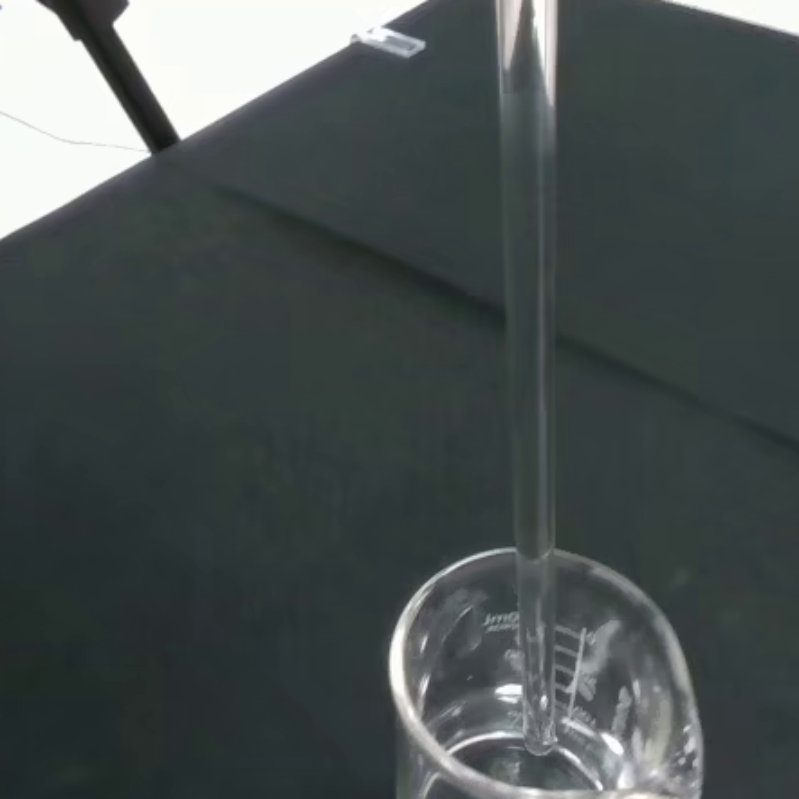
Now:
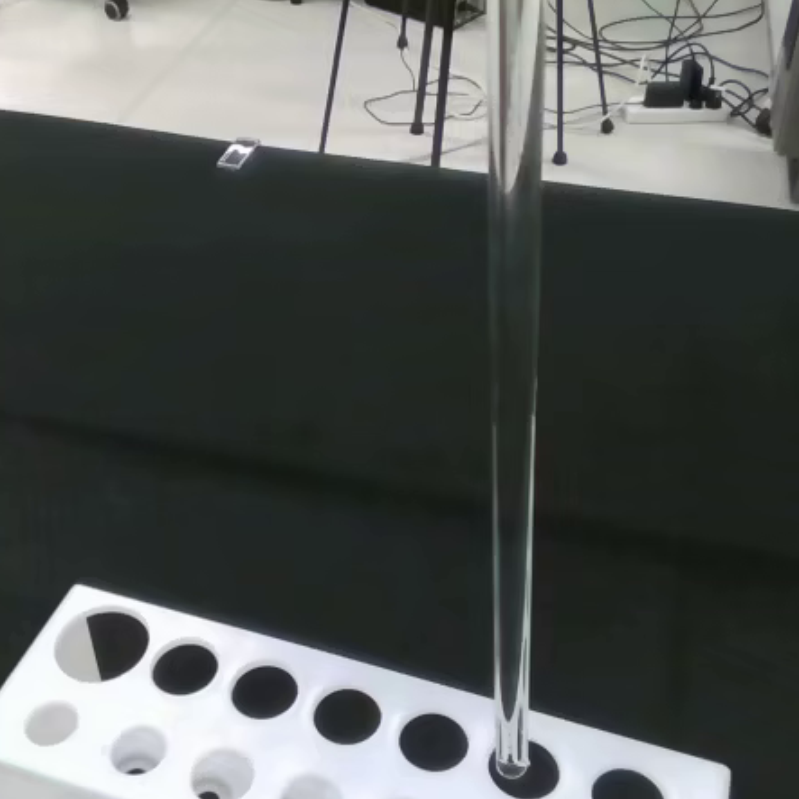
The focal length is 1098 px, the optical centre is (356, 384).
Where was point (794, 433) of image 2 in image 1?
out of view
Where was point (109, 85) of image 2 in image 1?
hidden
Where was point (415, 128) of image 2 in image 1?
out of view
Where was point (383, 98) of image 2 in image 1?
out of view
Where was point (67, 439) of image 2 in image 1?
out of view
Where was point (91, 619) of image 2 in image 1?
out of view
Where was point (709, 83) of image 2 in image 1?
out of view
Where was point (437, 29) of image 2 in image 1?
out of view
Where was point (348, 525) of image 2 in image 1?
out of view
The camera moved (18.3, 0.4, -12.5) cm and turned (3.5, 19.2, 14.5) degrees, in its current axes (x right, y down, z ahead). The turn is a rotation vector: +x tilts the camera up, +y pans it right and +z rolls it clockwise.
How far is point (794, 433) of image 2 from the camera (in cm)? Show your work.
Same point in image 1: out of view, so can't triangulate
Depth ≈ 59.1 cm
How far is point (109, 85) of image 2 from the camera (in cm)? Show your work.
Same point in image 1: hidden, so can't triangulate
Depth ≈ 261.5 cm
